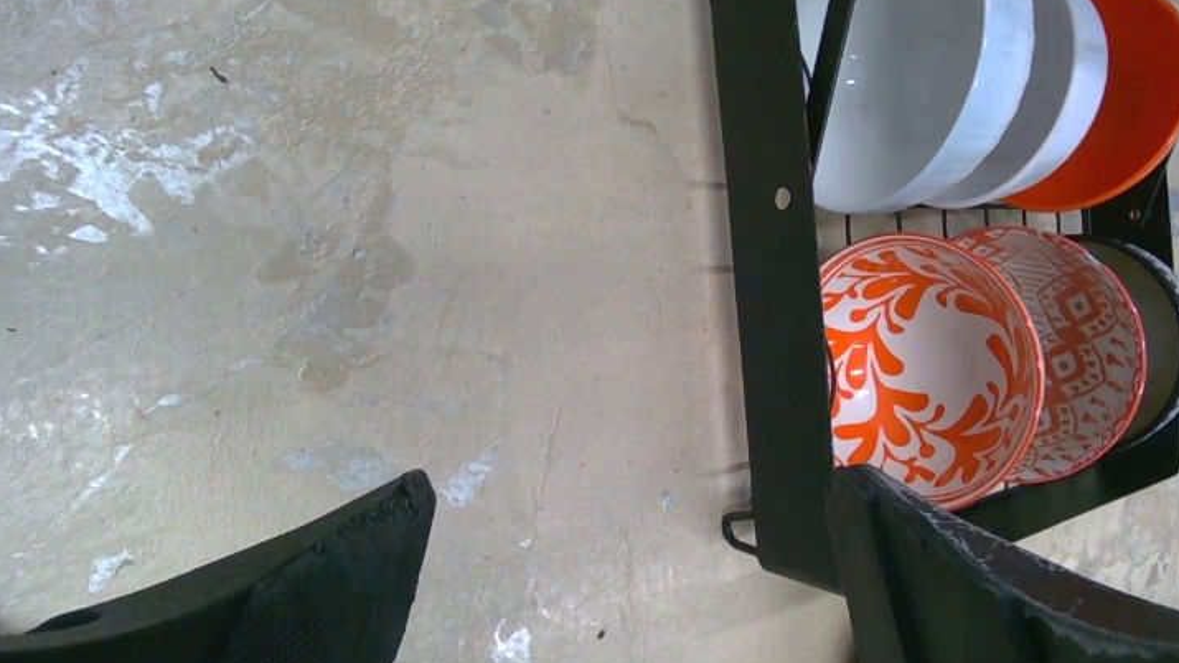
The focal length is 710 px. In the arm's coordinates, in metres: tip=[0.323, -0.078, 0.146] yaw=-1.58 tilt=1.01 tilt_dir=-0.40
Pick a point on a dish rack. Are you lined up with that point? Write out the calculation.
Dish rack: pixel (789, 235)
Where the gripper would land if lowered straight down: (469, 448)
Gap right in the image ≈ 0.099 m
Gap up in the image ≈ 0.080 m
Image right, in the arm's axes = (cos(yaw), sin(yaw)) = (cos(-1.58), sin(-1.58)) = (-0.009, -1.000)
Image up, in the arm's axes = (-sin(yaw), cos(yaw)) = (1.000, -0.009)
Move = gap right * image right + gap up * image up = 0.099 * (-0.009, -1.000) + 0.080 * (1.000, -0.009) = (0.079, -0.100) m
Target = tip + move = (0.323, -0.078) + (0.079, -0.100) = (0.402, -0.178) m
Length of the move = sqrt(0.079^2 + (-0.100)^2) = 0.127 m
Lined up (within 0.02 m)? 0.127 >= 0.02, so no
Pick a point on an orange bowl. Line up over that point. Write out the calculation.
Orange bowl: pixel (1151, 75)
Where the gripper would land if lowered straight down: (469, 448)
Gap right in the image ≈ 0.288 m
Gap up in the image ≈ 0.175 m
Image right, in the arm's axes = (cos(yaw), sin(yaw)) = (cos(-1.58), sin(-1.58)) = (-0.009, -1.000)
Image up, in the arm's axes = (-sin(yaw), cos(yaw)) = (1.000, -0.009)
Move = gap right * image right + gap up * image up = 0.288 * (-0.009, -1.000) + 0.175 * (1.000, -0.009) = (0.172, -0.290) m
Target = tip + move = (0.323, -0.078) + (0.172, -0.290) = (0.495, -0.368) m
Length of the move = sqrt(0.172^2 + (-0.290)^2) = 0.337 m
Lined up before moving (within 0.02 m)? 0.337 >= 0.02, so no
